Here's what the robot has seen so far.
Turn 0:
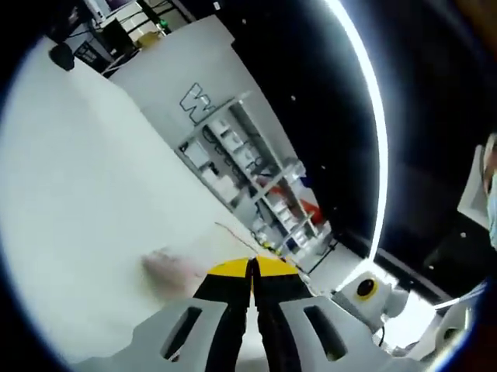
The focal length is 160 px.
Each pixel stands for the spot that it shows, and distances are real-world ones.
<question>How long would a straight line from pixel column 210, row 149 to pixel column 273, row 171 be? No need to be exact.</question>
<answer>1.4 m</answer>
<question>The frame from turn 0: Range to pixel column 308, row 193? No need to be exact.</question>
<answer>4.3 m</answer>
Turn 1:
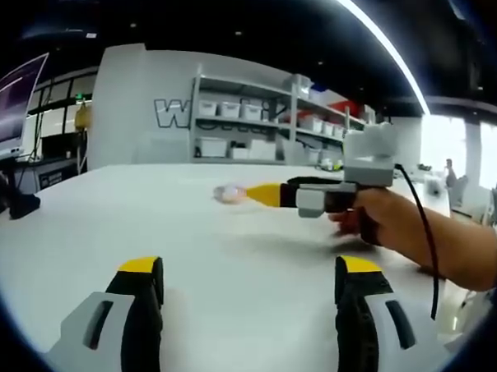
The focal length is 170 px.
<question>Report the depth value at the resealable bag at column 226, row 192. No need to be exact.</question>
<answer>0.4 m</answer>
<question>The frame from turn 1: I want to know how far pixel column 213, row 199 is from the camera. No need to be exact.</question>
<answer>0.4 m</answer>
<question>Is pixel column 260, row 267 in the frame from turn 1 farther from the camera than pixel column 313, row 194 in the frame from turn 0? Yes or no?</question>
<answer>no</answer>
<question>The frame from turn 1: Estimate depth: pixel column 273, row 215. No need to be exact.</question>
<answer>0.3 m</answer>
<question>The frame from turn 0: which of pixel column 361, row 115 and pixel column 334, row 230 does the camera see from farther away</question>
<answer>pixel column 334, row 230</answer>
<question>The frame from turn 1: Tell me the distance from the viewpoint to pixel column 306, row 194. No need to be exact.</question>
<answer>0.2 m</answer>
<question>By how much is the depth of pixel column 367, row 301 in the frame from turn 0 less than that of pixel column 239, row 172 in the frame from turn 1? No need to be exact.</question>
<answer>0.7 m</answer>
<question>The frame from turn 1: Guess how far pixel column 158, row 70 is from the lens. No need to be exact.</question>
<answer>2.0 m</answer>
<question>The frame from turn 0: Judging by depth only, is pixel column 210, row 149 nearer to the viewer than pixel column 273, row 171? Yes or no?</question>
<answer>yes</answer>
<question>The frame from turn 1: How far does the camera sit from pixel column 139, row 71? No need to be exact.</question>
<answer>1.9 m</answer>
